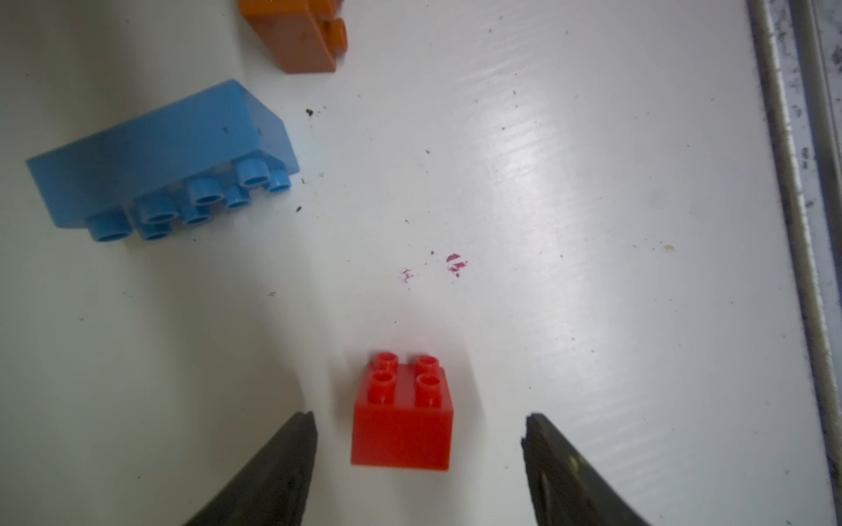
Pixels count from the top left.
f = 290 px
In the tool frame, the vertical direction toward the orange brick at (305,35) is up.
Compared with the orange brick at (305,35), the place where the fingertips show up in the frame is lower.
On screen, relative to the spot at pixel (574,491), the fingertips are higher.
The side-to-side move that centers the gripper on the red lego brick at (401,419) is 6 mm left.
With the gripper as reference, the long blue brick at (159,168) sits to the left.
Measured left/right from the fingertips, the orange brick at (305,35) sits 35 mm left.
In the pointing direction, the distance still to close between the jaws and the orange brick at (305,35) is 48 mm.
